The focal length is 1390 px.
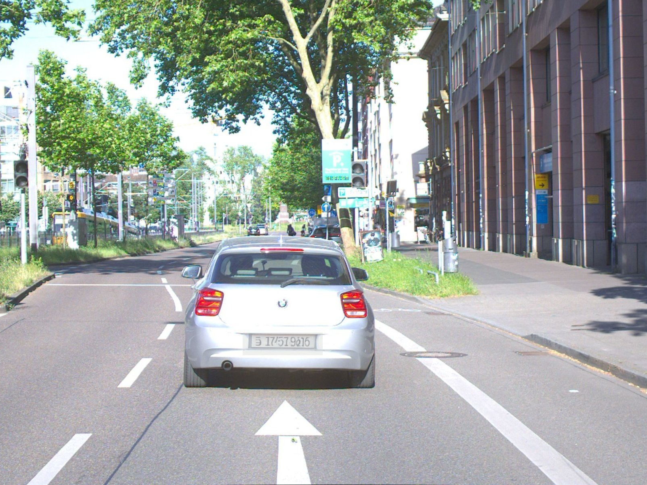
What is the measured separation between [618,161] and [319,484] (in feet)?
108

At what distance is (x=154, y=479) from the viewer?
831 cm

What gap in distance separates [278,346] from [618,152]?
29.5m

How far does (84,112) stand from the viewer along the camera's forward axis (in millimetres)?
57276

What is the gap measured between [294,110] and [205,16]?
2444cm

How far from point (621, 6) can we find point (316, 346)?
24299 millimetres

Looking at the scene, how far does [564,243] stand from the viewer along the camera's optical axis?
160 ft

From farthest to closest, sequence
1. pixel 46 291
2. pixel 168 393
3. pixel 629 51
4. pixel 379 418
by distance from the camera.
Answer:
pixel 629 51
pixel 46 291
pixel 168 393
pixel 379 418

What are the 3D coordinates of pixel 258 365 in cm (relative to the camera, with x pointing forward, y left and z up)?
(1176, 55, -104)

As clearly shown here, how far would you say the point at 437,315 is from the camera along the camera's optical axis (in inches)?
949

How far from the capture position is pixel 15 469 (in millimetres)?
8723

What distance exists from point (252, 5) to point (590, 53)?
2119cm

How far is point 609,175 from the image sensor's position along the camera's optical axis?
39.3 meters

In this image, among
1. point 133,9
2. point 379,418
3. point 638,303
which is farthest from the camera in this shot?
point 133,9

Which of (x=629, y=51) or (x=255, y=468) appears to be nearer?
(x=255, y=468)

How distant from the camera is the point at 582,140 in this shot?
1695 inches

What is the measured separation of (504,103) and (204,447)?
5544 cm

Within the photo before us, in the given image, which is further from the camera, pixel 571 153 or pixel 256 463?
pixel 571 153

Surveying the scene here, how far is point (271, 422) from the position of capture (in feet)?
35.3

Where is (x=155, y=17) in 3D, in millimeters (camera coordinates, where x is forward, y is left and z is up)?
(47625, 5798, 7675)

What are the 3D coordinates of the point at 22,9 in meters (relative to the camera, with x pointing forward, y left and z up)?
(30.88, 6.71, 5.15)

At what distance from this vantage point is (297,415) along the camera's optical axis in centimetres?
1113
